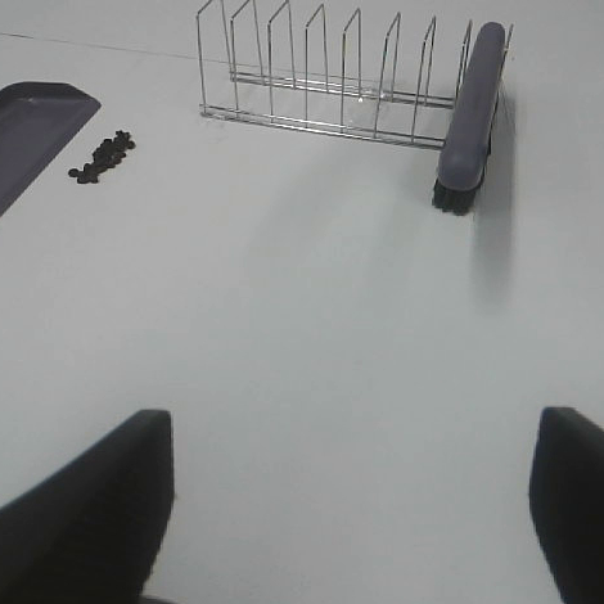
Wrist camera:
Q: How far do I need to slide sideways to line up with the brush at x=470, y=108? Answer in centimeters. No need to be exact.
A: About 10 centimeters to the right, I think.
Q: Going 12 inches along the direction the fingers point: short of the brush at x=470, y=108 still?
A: Yes.
